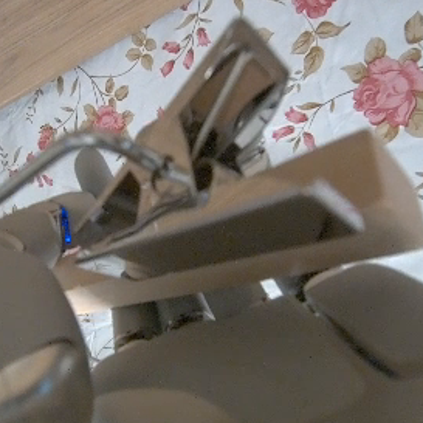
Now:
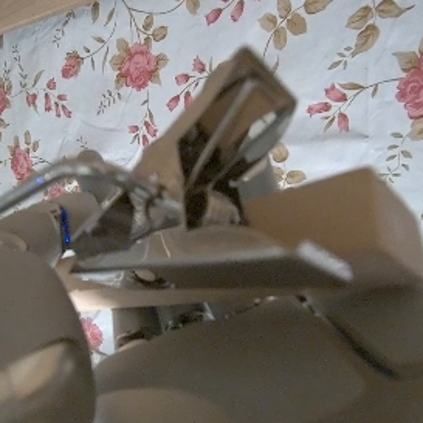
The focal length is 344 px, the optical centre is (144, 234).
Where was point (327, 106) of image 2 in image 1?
[290, 128]
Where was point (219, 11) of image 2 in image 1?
[172, 63]
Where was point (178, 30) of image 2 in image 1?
[138, 86]
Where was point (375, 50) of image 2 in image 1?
[324, 69]
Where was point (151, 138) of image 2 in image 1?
hidden
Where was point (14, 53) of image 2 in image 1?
out of view
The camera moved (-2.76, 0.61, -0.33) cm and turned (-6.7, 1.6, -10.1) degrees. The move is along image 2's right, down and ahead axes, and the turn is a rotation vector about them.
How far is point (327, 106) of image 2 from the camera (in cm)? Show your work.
Match in image 1: (290, 128)
Lens distortion: small, but non-square pixels can throw off triangulation
Depth ≈ 37.1 cm
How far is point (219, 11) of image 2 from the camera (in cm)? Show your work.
Match in image 1: (172, 63)
Lens distortion: small, but non-square pixels can throw off triangulation
Depth ≈ 41.5 cm
